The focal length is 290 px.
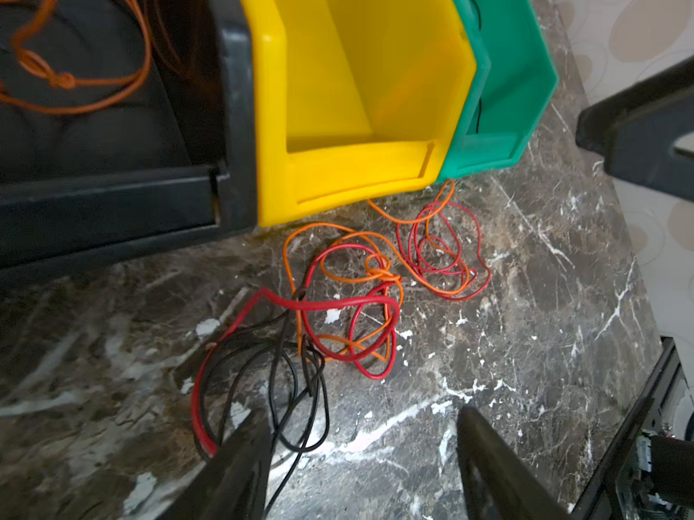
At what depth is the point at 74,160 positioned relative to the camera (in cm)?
12.2

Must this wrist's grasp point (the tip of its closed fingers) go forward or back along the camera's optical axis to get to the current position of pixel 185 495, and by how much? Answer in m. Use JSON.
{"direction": "back", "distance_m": 0.030}

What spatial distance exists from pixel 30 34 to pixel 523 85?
29.3 centimetres

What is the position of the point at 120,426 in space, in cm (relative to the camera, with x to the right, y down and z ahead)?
(-8.5, 5.9, 11.5)

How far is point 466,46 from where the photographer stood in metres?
0.148

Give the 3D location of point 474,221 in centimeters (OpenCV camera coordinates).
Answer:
(11.6, -3.3, 25.6)

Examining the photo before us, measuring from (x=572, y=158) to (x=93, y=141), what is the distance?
53.1cm

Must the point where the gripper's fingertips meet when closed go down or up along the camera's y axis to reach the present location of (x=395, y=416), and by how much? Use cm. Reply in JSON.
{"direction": "down", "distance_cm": 3.8}

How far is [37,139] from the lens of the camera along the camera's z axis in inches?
4.64

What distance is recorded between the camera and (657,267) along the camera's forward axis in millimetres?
510

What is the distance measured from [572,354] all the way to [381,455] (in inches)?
10.33

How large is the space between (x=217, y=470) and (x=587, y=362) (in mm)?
400

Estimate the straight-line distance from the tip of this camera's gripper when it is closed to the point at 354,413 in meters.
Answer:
0.075

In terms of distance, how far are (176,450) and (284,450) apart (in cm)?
4.6

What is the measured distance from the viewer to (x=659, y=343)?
463 millimetres

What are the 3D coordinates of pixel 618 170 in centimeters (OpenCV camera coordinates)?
(9.0, -2.8, 9.1)

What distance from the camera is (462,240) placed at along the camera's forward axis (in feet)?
0.793

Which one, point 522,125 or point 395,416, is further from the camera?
point 522,125

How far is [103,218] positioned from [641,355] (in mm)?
620

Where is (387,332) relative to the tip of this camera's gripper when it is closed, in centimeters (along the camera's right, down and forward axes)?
(1.8, -1.2, 7.0)

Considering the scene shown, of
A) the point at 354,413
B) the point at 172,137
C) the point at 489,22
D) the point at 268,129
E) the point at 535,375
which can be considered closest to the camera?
the point at 268,129

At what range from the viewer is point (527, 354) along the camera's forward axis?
0.259 m

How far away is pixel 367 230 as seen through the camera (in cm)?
19.3

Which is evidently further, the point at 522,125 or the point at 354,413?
the point at 522,125

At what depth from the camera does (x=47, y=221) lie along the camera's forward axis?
86mm

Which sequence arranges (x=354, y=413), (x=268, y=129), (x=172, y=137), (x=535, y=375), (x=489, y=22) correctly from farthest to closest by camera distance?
1. (x=535, y=375)
2. (x=489, y=22)
3. (x=354, y=413)
4. (x=172, y=137)
5. (x=268, y=129)
